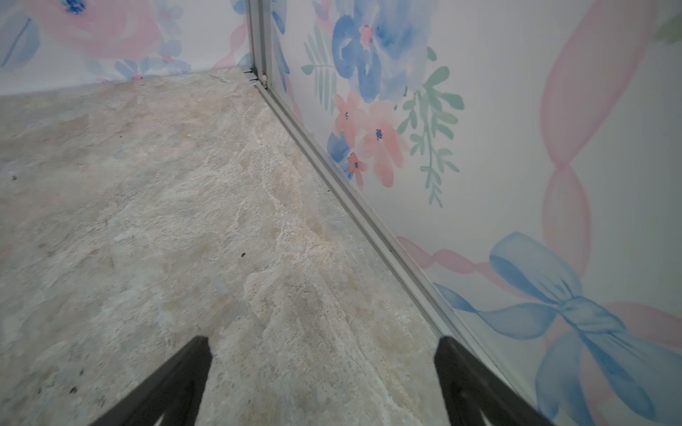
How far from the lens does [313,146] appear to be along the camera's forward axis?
1.280 feet

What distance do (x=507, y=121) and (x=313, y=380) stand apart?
9.75 inches

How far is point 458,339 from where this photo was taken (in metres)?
0.265

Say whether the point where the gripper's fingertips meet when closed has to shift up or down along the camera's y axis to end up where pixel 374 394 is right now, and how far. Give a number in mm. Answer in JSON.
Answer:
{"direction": "down", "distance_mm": 103}

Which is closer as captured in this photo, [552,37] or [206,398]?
[552,37]

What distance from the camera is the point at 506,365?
0.236 m

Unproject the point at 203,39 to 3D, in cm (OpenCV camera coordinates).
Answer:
(-20.9, -27.6, 40.7)

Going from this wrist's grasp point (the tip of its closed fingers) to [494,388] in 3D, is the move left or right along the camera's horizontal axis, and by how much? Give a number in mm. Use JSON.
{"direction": "right", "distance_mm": 46}

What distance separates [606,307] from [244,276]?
0.959 feet

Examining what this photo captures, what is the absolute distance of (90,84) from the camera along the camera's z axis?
36.9 cm

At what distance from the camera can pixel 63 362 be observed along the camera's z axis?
7.70 inches

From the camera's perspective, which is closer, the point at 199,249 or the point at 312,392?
the point at 312,392

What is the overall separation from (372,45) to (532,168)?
17.7 cm

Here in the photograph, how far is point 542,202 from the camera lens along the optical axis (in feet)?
0.543

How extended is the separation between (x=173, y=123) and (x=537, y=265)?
48.5cm

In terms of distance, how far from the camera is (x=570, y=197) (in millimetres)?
152

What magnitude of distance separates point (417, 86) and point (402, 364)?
247 mm

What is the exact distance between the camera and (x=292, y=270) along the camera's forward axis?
0.273 m

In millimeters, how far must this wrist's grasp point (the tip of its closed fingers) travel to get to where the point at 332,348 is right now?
156

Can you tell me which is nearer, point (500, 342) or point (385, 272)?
point (500, 342)

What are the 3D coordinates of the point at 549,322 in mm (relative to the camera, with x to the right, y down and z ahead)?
(178, 81, 190)

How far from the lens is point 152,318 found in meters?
0.224

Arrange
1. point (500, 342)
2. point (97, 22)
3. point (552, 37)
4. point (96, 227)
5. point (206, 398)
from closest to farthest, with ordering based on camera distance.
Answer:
point (552, 37) < point (206, 398) < point (500, 342) < point (96, 227) < point (97, 22)

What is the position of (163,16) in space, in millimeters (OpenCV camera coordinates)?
(-242, -275, 356)

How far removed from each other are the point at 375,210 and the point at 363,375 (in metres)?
0.176

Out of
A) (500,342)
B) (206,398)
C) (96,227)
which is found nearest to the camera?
(206,398)

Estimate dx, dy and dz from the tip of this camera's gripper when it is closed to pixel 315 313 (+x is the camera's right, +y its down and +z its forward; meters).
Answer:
(-0.012, 0.047, 0.155)
